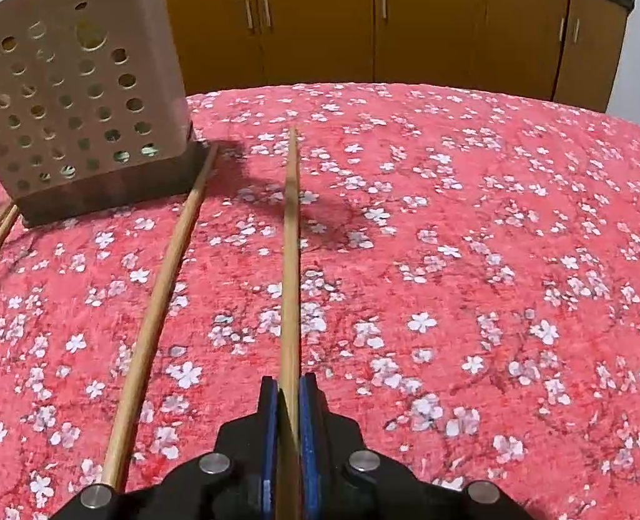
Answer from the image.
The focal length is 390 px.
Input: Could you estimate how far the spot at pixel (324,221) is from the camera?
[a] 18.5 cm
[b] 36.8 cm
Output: a
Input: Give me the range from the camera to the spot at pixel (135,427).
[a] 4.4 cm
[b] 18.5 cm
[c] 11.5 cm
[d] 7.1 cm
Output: c
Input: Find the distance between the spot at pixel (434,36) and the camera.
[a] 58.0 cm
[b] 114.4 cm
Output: b
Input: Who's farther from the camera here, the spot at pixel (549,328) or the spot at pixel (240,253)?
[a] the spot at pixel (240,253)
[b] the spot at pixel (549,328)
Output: a
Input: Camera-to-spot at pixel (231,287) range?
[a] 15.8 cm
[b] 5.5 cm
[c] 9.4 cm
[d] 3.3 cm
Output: a
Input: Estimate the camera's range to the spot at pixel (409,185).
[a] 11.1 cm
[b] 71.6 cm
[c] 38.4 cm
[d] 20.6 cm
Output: d
